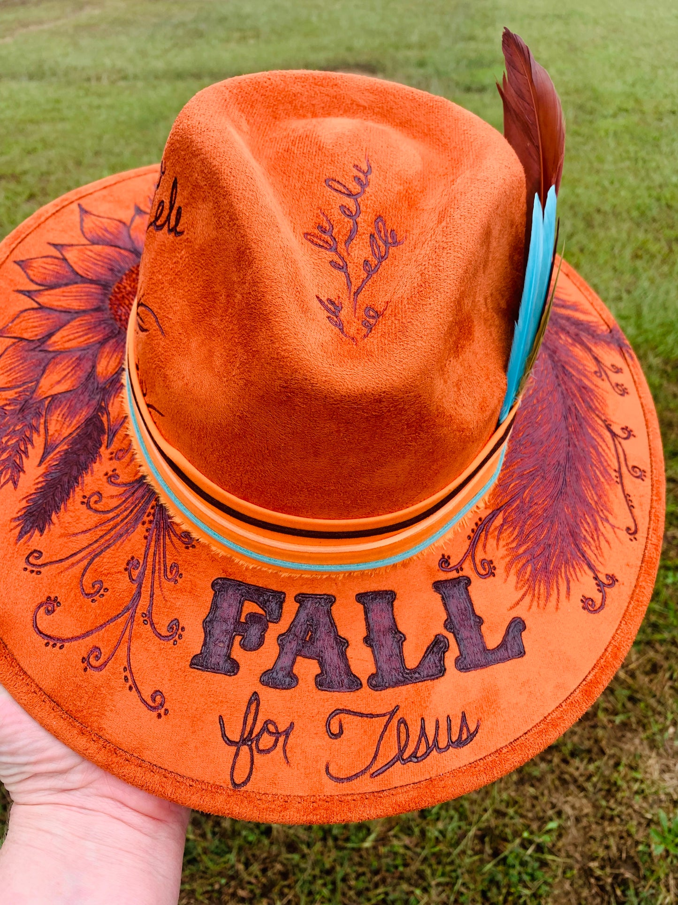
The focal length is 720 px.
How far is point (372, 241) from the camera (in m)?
0.264
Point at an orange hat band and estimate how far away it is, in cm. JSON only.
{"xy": [296, 530], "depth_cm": 29.3}
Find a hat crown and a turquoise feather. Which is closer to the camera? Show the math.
Hat crown: at (331, 290), depth ≈ 25.9 cm
Turquoise feather: at (531, 294), depth ≈ 30.0 cm
Depths: 25.9 < 30.0
Closer to the camera: hat crown
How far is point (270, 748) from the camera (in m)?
0.309
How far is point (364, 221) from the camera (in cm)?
26.4
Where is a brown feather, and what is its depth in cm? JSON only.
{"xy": [531, 119], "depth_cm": 33.0}
